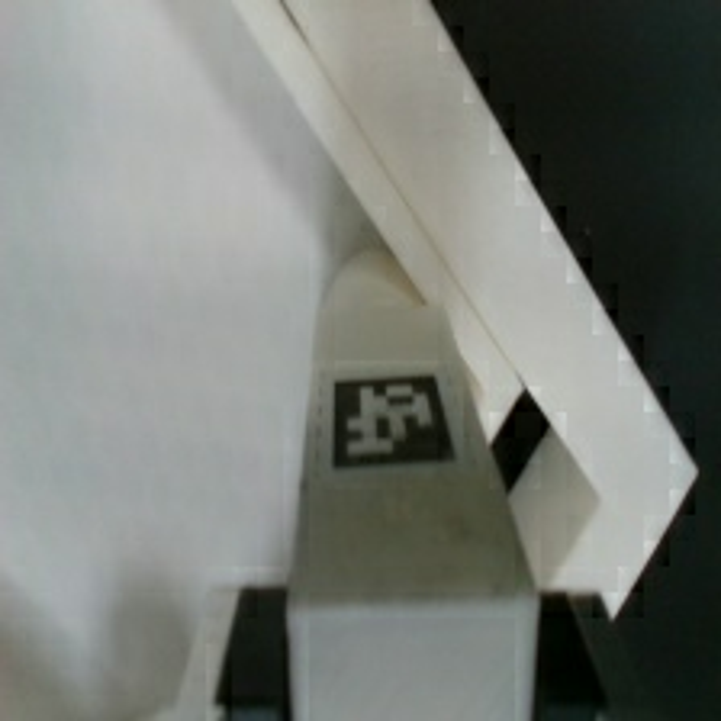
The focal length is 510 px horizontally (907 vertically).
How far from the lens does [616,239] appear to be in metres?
0.154

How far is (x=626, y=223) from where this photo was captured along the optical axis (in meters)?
0.153

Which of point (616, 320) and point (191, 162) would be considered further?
point (616, 320)

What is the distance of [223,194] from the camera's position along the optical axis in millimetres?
140

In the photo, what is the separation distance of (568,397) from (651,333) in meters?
0.048

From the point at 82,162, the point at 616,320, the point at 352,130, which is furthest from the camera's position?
the point at 616,320

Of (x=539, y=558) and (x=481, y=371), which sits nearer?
(x=481, y=371)

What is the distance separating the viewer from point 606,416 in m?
0.135

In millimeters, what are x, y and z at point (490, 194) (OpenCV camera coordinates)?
(30, -21, 120)

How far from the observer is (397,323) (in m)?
0.107

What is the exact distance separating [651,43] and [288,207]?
0.105m

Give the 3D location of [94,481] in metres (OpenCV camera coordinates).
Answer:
(-0.082, 0.021, 0.154)

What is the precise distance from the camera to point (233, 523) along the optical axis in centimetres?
16.1

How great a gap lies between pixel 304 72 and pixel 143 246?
59 millimetres

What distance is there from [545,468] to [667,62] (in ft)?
0.244

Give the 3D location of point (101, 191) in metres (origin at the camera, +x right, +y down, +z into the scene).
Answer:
(-0.071, -0.025, 0.137)

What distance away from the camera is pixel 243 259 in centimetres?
14.4

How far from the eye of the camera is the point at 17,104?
0.430 ft

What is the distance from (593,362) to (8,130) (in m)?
0.156

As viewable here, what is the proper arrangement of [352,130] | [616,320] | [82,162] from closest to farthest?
1. [352,130]
2. [82,162]
3. [616,320]

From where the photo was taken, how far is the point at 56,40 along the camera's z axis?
129 millimetres

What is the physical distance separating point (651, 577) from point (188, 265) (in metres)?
0.166

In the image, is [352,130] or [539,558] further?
[539,558]
